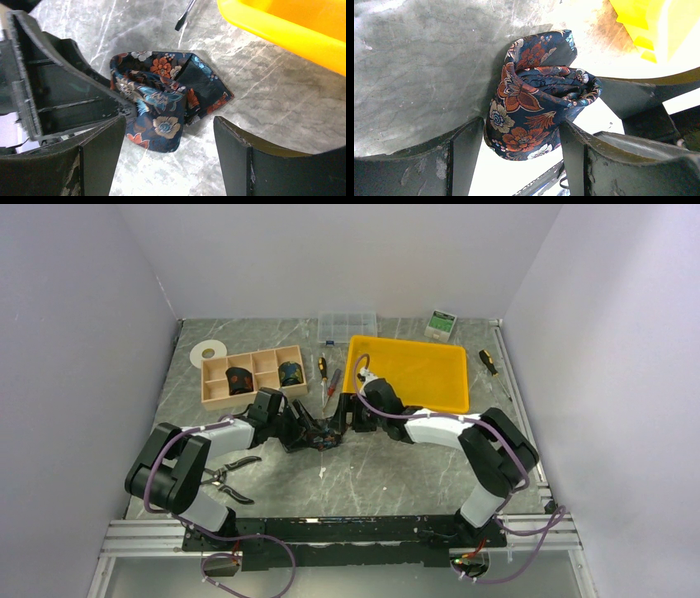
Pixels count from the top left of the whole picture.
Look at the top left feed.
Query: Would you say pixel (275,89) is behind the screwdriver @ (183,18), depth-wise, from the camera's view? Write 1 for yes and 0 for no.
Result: 0
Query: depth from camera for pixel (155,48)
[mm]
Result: Its depth is about 216 millimetres.
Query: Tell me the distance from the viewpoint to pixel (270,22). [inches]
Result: Depth: 3.5 inches.
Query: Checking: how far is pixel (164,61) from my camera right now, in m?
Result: Approximately 0.196 metres.
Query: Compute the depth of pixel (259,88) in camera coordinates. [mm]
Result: Looks like 154 millimetres.
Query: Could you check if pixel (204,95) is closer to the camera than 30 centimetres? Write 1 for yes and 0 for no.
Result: 1
